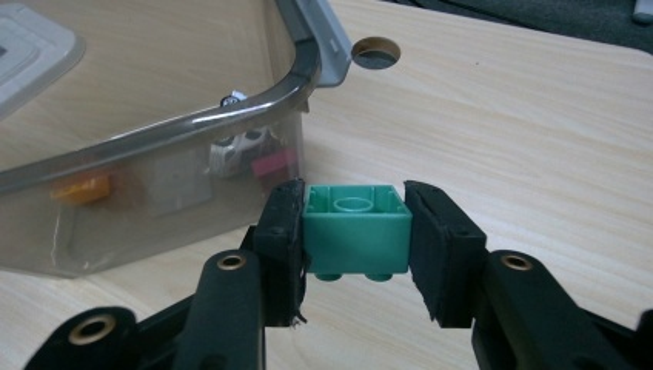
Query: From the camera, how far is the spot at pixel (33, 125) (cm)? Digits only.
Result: 31.7
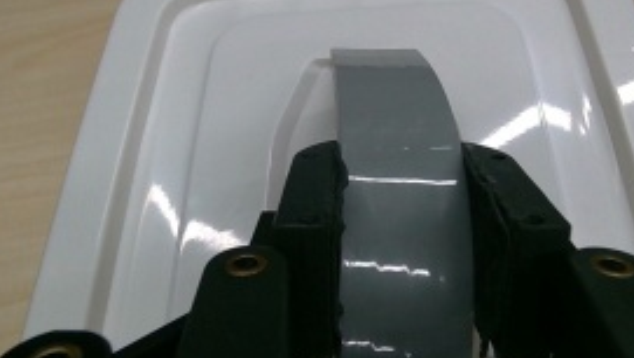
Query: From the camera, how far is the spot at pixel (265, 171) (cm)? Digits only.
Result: 21.7
